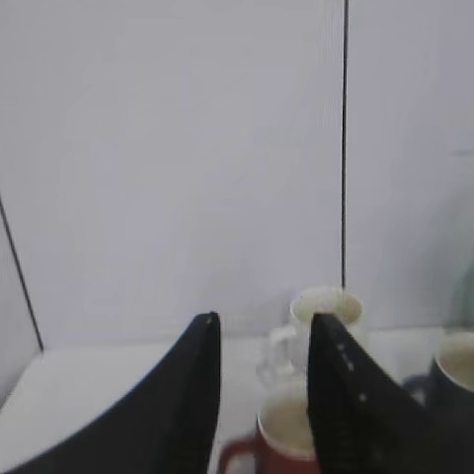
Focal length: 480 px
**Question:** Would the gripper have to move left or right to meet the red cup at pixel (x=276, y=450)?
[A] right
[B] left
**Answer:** [A]

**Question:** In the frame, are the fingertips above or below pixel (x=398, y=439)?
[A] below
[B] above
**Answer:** [B]

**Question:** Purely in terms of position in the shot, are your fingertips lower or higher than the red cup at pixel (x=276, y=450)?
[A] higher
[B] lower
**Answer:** [A]

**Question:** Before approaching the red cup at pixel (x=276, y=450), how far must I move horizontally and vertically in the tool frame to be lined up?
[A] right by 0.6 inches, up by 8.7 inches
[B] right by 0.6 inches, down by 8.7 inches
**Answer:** [B]

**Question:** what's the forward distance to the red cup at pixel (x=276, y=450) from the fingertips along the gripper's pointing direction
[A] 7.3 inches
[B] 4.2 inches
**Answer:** [A]

